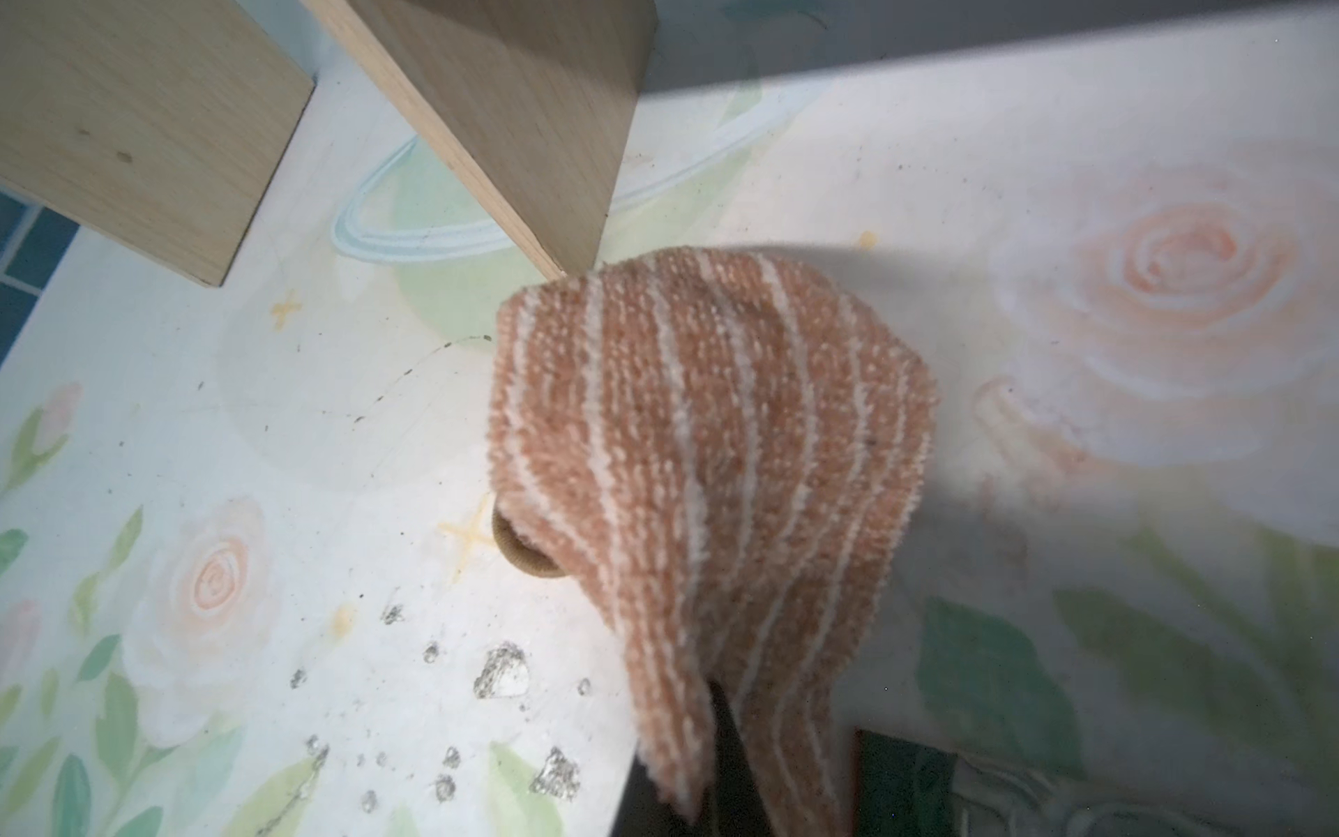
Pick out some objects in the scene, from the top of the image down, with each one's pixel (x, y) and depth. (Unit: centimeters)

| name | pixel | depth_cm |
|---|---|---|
| wooden board | [531, 104] | 15.7 |
| brown ring | [522, 556] | 16.7 |

